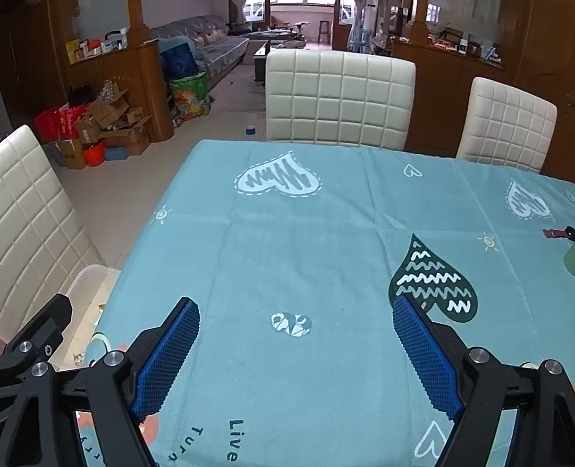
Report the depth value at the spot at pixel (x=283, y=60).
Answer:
65.3 cm
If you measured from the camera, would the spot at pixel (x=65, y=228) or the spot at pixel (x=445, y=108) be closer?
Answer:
the spot at pixel (x=65, y=228)
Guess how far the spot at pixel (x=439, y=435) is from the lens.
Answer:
24.4 cm
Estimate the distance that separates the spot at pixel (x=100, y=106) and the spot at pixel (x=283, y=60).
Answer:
190.8 cm
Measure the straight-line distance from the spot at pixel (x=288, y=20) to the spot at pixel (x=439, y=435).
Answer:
658.0 cm
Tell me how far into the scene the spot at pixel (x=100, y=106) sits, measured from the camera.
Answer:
176.7 cm
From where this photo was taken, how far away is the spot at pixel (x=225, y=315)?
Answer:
36.8 cm
